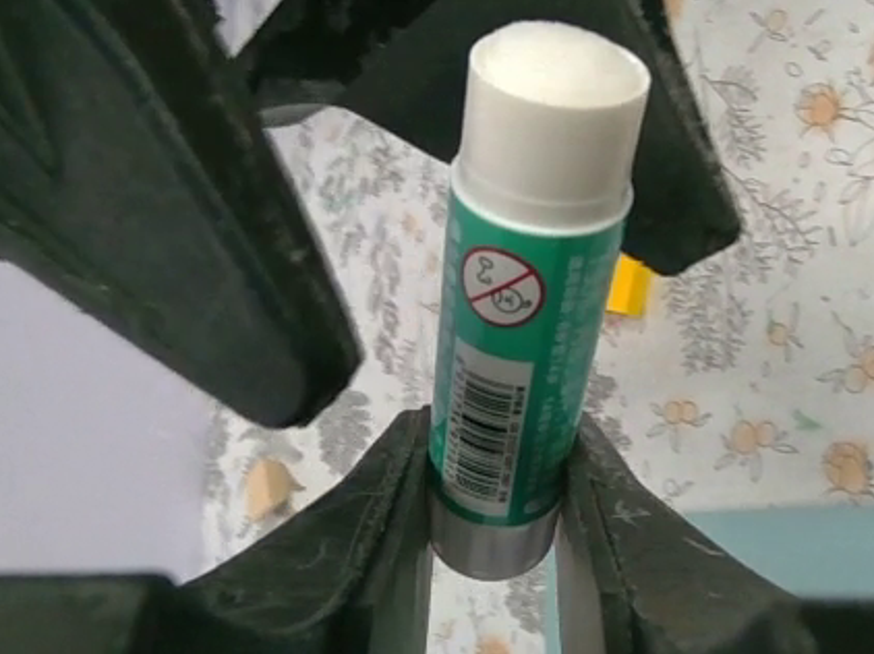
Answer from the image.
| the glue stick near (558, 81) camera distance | 8 cm |
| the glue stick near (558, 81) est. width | 2 cm |
